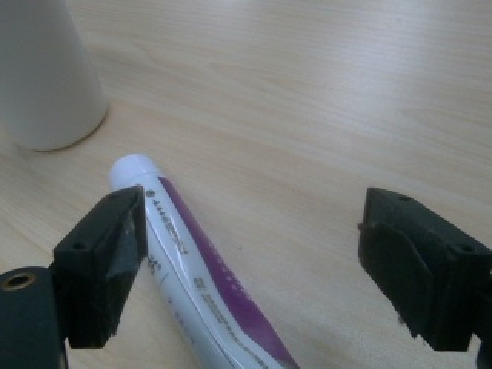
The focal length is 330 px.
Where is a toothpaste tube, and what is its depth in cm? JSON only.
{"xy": [194, 257], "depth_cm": 13.3}
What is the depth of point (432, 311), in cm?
7.2
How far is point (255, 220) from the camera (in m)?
0.175
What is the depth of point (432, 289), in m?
0.070
